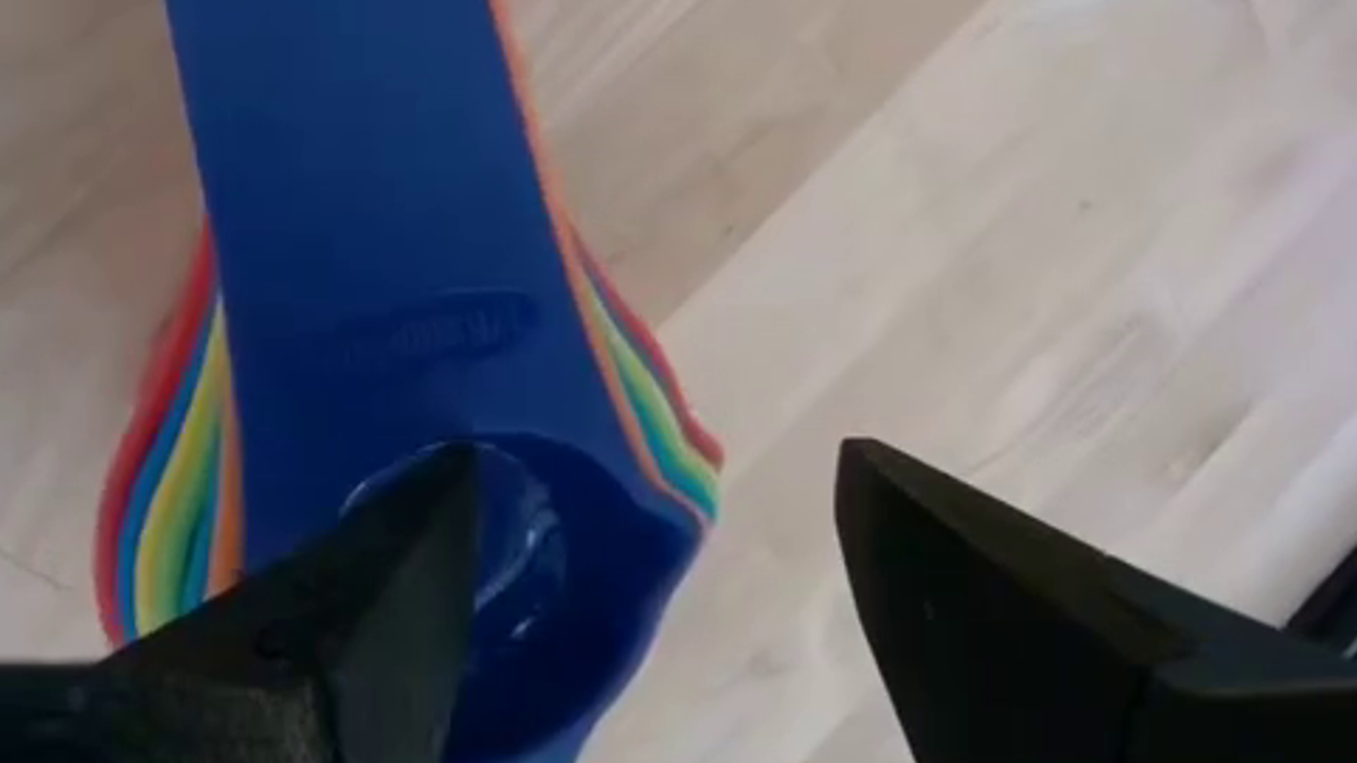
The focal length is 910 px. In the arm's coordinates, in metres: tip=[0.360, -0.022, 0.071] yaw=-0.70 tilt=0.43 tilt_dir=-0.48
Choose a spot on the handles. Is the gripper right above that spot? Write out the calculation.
Handles: pixel (339, 119)
Going straight down, the gripper lands at: (655, 475)
Error right in the image ~ -0.034 m
Error up in the image ~ 0.042 m
Image right, in the arm's axes = (cos(yaw), sin(yaw)) = (cos(-0.70), sin(-0.70)) = (0.765, -0.644)
Image up, in the arm's axes = (-sin(yaw), cos(yaw)) = (0.644, 0.765)
Move = error right * image right + error up * image up = -0.034 * (0.765, -0.644) + 0.042 * (0.644, 0.765) = (0.001, 0.054) m
Goal = tip + move = (0.360, -0.022) + (0.001, 0.054) = (0.361, 0.032) m
Length of the move = sqrt(0.001**2 + 0.054**2) = 0.054 m
Lined up (within 0.02 m)? 0.054 >= 0.02, so no
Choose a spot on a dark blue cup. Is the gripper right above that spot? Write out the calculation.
Dark blue cup: pixel (367, 232)
Going straight down, the gripper lands at: (655, 475)
Error right in the image ~ -0.031 m
Error up in the image ~ 0.031 m
Image right, in the arm's axes = (cos(yaw), sin(yaw)) = (cos(-0.70), sin(-0.70)) = (0.765, -0.644)
Image up, in the arm's axes = (-sin(yaw), cos(yaw)) = (0.644, 0.765)
Move = error right * image right + error up * image up = -0.031 * (0.765, -0.644) + 0.031 * (0.644, 0.765) = (-0.004, 0.044) m
Goal = tip + move = (0.360, -0.022) + (-0.004, 0.044) = (0.356, 0.022) m
Length of the move = sqrt((-0.004)**2 + 0.044**2) = 0.044 m
Lined up (within 0.02 m)? 0.044 >= 0.02, so no
